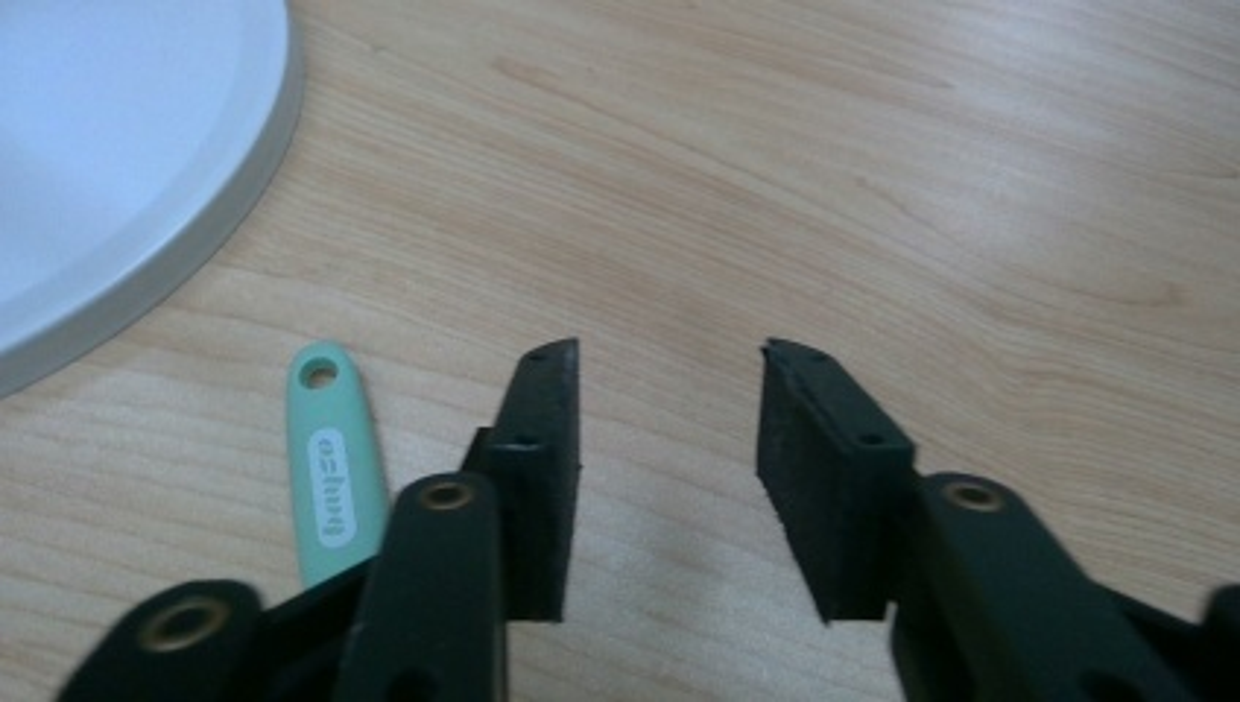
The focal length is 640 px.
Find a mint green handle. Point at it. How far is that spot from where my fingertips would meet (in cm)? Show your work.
Where the fingertips would meet: at (668, 399), depth: about 11.2 cm
Mint green handle: at (334, 469), depth: about 12.6 cm
Forward = object depth - fingertip depth = 12.6 - 11.2 = 1.4 cm
Right of the fingertips: about -6.5 cm
Down from the fingertips: about 1.5 cm
Straight-line distance = sqrt(forward^2 + right^2 + down^2) = sqrt(1.4^2 + (-6.5)^2 + 1.5^2) = 6.8 cm
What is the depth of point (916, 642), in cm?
6.9
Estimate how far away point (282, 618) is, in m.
0.062
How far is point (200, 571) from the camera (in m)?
0.121
